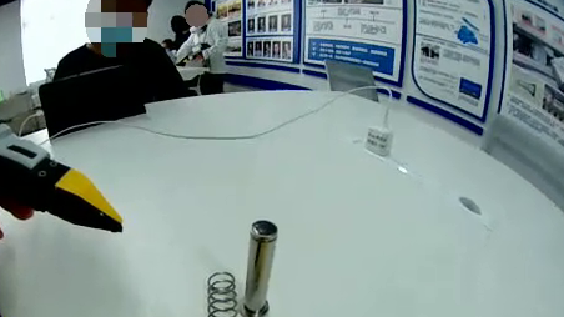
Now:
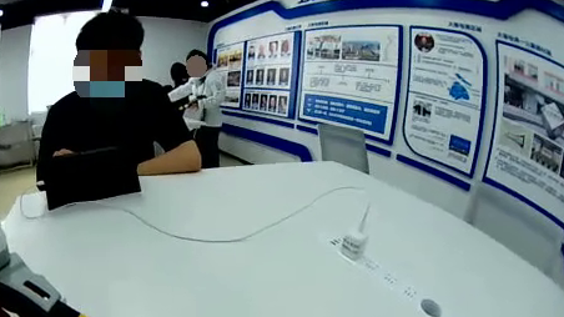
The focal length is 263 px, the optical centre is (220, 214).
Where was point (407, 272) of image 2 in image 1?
[437, 173]
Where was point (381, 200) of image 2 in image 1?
[397, 120]
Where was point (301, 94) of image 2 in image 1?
[305, 38]
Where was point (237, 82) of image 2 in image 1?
[238, 32]
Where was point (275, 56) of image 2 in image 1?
[275, 3]
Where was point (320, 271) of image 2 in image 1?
[346, 161]
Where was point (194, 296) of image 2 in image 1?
[207, 179]
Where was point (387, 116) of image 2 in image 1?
[395, 58]
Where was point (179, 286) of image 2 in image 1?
[190, 172]
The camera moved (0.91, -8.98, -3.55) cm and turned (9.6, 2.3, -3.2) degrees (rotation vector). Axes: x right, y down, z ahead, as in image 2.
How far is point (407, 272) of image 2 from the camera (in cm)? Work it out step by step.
Same point in image 1: (437, 173)
Lens distortion: too large to triangulate
Depth by eye ≈ 35.3 cm
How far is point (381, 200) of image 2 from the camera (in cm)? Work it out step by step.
Same point in image 1: (397, 120)
Lens distortion: too large to triangulate
Depth by eye ≈ 66.3 cm
